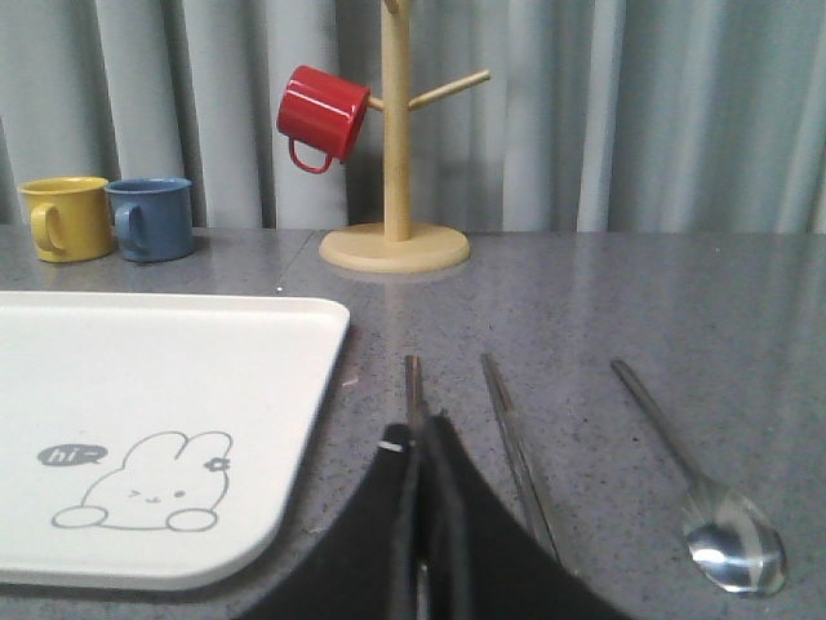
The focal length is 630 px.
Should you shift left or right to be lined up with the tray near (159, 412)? Pretty sure it's left.
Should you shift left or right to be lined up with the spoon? Pretty sure it's right.
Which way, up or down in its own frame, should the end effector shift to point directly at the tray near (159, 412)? Move down.
